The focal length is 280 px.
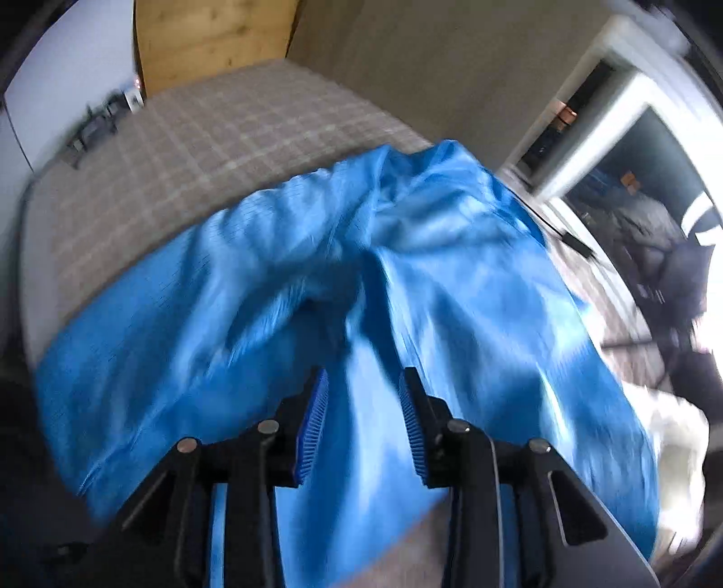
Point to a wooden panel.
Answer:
(213, 35)

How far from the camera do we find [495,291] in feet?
0.822

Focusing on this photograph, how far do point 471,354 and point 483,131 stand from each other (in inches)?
13.00

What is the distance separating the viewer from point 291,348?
0.197 metres

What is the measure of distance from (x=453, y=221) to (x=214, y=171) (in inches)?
11.49

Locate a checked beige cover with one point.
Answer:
[202,149]

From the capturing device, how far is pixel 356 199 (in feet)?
0.881

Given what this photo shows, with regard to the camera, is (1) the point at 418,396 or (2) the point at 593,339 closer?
(1) the point at 418,396

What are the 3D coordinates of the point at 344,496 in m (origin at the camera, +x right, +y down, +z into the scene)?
(-0.011, 0.133, 0.155)

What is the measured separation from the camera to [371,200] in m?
0.270

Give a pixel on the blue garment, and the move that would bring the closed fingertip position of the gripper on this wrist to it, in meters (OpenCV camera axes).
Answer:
[316,271], offset (-0.037, -0.060, 0.090)

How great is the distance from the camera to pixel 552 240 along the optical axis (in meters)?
0.375

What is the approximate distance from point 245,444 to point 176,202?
0.987 ft

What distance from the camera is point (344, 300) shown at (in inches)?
8.20

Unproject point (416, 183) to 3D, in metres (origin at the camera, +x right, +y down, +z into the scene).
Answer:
(0.067, -0.139, 0.307)

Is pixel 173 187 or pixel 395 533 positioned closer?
pixel 395 533

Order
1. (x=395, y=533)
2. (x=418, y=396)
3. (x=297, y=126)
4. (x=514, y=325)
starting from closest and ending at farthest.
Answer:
(x=418, y=396)
(x=395, y=533)
(x=514, y=325)
(x=297, y=126)

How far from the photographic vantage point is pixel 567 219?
407 millimetres

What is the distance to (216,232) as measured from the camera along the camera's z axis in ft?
0.724

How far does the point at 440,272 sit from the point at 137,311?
26.6 cm
